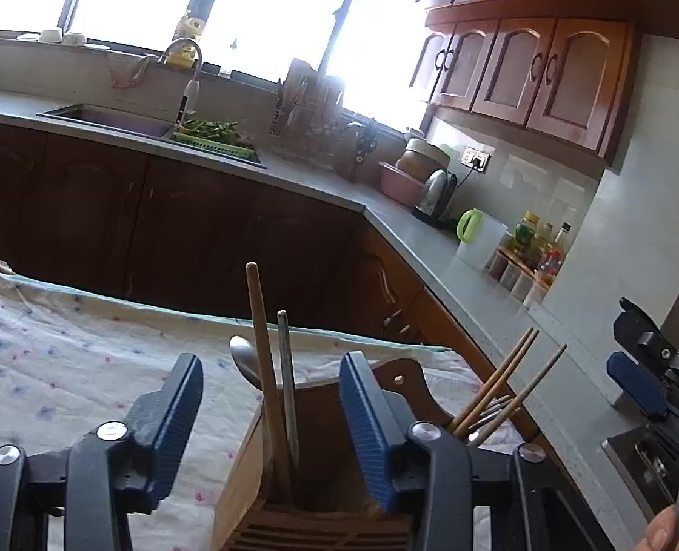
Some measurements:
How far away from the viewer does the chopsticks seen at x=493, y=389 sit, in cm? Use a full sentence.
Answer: The chopsticks seen at x=493, y=389 has a depth from the camera of 23.9 centimeters.
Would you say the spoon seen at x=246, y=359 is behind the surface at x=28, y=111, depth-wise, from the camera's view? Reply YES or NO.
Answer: NO
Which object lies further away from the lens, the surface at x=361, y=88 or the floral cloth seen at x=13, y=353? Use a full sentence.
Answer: Of the pair the surface at x=361, y=88 and the floral cloth seen at x=13, y=353, the one farther out is the surface at x=361, y=88.
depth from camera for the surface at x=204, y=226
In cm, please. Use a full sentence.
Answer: The surface at x=204, y=226 appears at a camera distance of 113.0 centimeters.
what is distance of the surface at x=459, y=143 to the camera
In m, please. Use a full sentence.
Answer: Seen from the camera, the surface at x=459, y=143 lies at a depth of 1.702 meters.
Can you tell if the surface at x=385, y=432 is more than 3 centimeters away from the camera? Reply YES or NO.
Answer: YES
